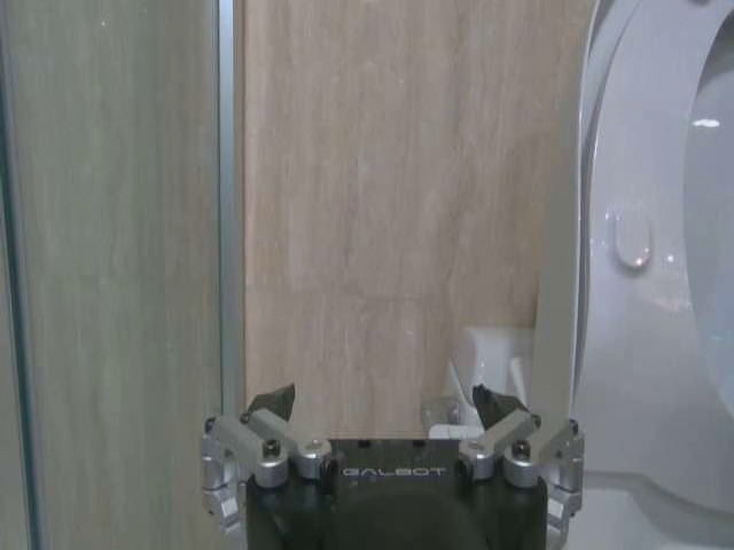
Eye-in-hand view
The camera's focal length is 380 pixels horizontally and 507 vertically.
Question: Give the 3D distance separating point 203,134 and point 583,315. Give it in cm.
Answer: ~58.8 centimeters

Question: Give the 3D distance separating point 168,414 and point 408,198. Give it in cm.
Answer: ~51.3 centimeters

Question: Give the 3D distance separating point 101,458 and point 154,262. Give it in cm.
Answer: ~29.4 centimeters

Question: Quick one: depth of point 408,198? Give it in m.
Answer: ~0.666 meters

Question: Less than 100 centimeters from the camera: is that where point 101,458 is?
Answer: Yes

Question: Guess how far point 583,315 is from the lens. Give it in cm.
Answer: ~31.9 centimeters

